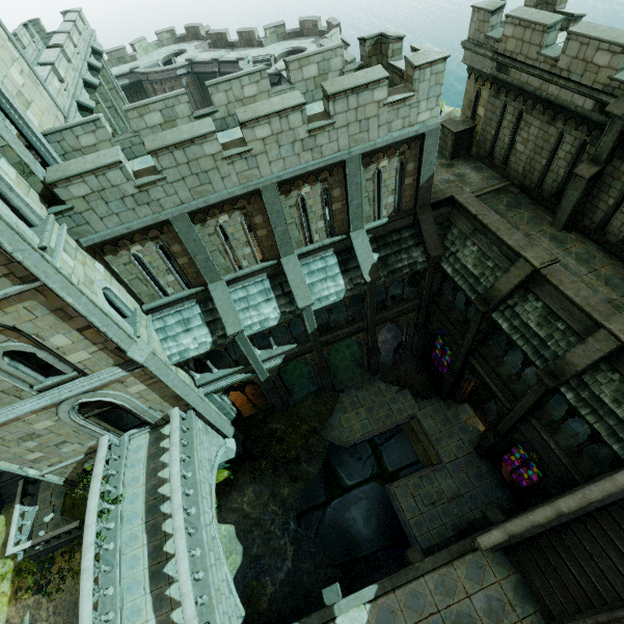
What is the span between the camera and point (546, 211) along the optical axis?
1441cm

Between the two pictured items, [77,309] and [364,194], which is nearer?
[77,309]

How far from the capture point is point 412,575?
11.1m

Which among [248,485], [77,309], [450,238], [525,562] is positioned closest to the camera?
[77,309]

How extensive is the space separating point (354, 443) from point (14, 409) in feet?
52.4

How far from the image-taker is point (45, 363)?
13410 millimetres

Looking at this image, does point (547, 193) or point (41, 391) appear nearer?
point (41, 391)

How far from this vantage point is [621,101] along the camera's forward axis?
10.1 meters

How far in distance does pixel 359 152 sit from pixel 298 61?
412 cm

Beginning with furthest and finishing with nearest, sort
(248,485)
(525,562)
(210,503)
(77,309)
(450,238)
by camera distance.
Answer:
(248,485)
(450,238)
(210,503)
(525,562)
(77,309)

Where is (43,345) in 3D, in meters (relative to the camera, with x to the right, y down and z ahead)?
(-8.26, 1.02, 10.36)

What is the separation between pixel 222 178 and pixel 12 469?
1484 centimetres

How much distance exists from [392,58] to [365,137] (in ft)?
12.8

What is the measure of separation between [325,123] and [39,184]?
8.56 meters

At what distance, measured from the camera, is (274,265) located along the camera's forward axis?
14.4 metres

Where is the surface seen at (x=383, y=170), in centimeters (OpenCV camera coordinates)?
(281, -551, 1290)

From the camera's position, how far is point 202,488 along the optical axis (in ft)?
45.0

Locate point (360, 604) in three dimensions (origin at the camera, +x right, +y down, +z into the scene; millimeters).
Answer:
(1605, 9546, 10830)

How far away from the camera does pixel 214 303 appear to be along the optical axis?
47.6 ft

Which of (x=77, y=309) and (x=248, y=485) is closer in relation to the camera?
(x=77, y=309)

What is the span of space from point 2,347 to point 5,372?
1.33 metres

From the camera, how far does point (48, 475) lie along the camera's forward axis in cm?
1551

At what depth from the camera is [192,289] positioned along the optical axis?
45.5 feet
